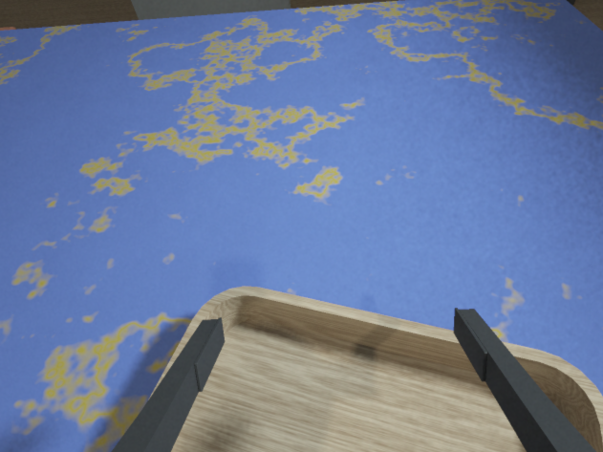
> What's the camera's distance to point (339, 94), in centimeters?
46.5 centimetres
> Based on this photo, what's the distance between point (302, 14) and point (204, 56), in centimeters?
19.3 centimetres
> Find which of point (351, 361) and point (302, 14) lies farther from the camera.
point (302, 14)
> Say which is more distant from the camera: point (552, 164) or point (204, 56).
point (204, 56)
